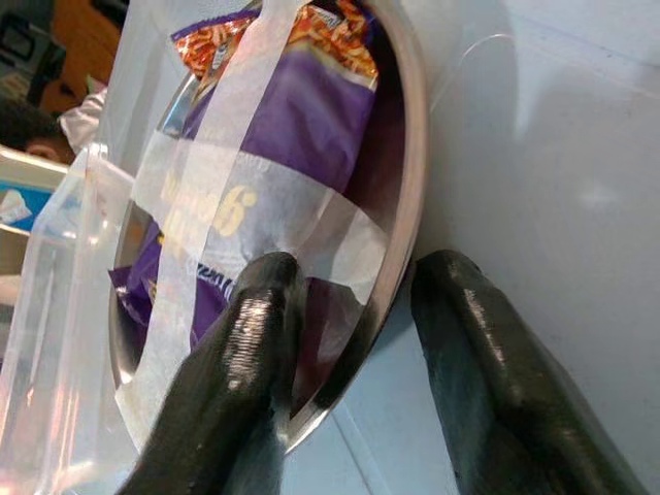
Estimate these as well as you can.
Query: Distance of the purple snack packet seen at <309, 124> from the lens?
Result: about 11.6cm
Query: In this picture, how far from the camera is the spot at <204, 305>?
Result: about 12.5cm
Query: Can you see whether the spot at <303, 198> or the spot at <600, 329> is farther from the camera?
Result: the spot at <303, 198>
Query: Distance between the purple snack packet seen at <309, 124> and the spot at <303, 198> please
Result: about 2.2cm
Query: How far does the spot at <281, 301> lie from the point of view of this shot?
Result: about 7.4cm
